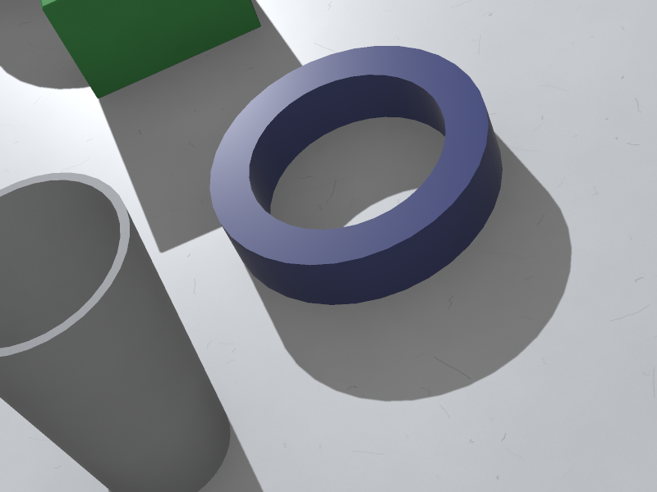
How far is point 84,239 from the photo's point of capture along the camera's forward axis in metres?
0.44

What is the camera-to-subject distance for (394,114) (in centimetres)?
54.8

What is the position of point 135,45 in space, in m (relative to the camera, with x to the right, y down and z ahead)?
(-0.084, -0.087, 0.599)

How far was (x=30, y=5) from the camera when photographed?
2.219 ft

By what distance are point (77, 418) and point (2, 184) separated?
21.1cm

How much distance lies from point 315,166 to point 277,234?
5.8 centimetres

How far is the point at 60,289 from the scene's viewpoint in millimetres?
453

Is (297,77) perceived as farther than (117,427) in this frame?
Yes

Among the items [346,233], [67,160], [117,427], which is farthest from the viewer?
[67,160]

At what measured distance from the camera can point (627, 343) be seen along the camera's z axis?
451mm

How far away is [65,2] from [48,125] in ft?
0.21

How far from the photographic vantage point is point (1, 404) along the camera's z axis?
0.52 metres

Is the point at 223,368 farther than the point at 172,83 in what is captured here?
No

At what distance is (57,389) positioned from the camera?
0.40 meters

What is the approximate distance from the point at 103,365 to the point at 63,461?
10.7 cm

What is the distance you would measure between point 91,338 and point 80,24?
0.23 m

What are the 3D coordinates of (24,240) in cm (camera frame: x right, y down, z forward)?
(-9.6, -0.2, 43.7)

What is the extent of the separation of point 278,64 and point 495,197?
133 mm

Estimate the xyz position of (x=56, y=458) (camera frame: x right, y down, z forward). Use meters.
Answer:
(-0.097, 0.076, 0.495)

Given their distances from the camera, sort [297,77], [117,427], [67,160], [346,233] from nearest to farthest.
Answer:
1. [117,427]
2. [346,233]
3. [297,77]
4. [67,160]

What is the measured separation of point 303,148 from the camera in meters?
0.55

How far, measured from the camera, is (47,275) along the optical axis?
0.45m

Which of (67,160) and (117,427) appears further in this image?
(67,160)
